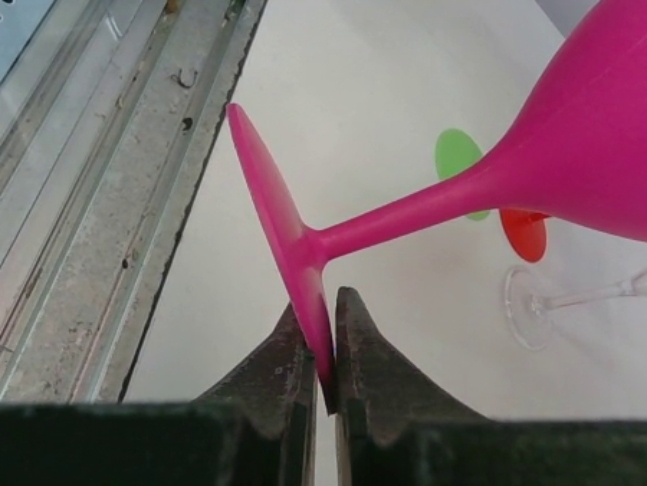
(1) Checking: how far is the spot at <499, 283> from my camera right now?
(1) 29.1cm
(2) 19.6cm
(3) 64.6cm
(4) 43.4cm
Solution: 4
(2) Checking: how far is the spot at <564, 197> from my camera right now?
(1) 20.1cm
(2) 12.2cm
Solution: 2
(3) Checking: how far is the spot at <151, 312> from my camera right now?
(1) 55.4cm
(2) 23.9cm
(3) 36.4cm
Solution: 2
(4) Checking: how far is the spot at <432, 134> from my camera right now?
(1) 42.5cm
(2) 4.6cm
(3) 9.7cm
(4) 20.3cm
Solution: 1
